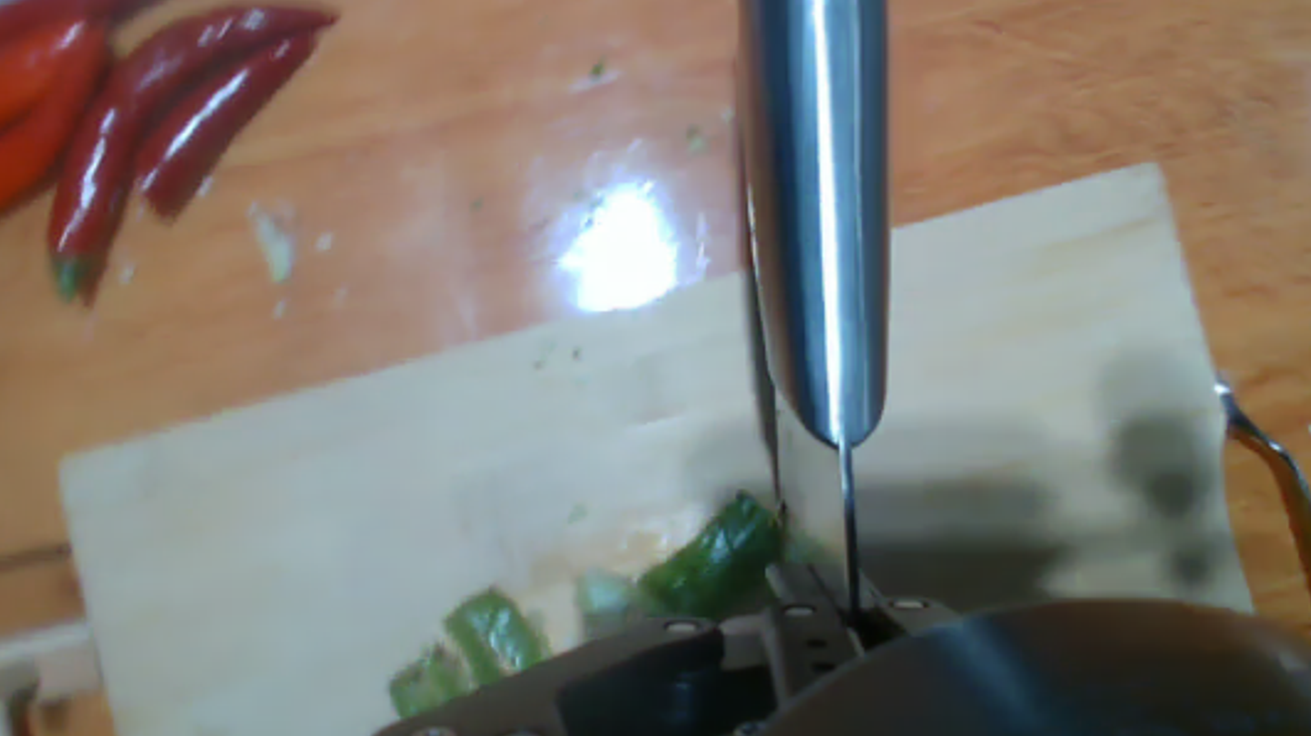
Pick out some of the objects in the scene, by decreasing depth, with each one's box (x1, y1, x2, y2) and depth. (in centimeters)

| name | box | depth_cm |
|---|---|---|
| red chili pepper | [133, 35, 316, 217] | 34.1 |
| red chili pepper | [49, 5, 336, 299] | 34.1 |
| green pepper piece | [390, 645, 474, 719] | 32.4 |
| green pepper piece | [444, 588, 551, 687] | 32.4 |
| green pepper piece | [575, 568, 664, 640] | 32.3 |
| green pepper piece | [639, 491, 783, 617] | 32.1 |

